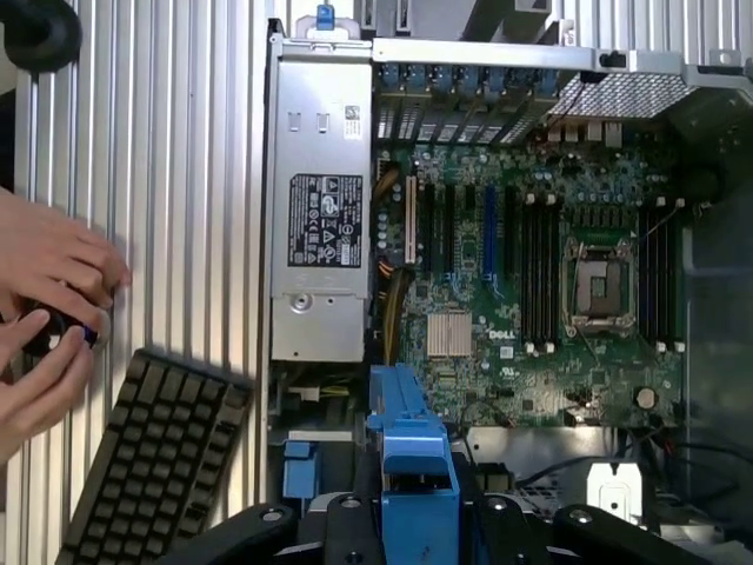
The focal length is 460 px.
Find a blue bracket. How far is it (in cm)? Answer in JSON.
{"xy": [419, 517], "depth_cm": 10.2}
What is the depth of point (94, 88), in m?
0.48
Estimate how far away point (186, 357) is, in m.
0.48
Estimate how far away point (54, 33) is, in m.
0.48
